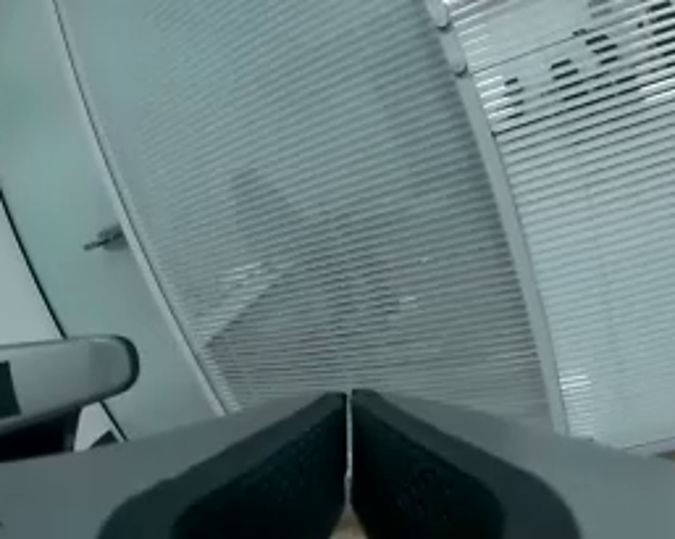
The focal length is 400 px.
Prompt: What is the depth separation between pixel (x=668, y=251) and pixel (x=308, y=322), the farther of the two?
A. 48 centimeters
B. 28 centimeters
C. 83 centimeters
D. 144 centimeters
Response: A

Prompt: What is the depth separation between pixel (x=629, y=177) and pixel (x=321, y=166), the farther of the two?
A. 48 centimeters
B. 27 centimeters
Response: B

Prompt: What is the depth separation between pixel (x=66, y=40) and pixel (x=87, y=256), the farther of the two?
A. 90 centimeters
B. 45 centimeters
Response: B

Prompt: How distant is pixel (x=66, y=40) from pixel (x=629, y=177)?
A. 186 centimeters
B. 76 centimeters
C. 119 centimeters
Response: A

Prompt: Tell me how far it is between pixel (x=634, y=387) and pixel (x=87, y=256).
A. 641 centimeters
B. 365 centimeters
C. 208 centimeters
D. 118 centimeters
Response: C

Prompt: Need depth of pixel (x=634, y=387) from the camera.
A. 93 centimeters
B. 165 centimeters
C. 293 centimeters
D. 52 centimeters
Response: A

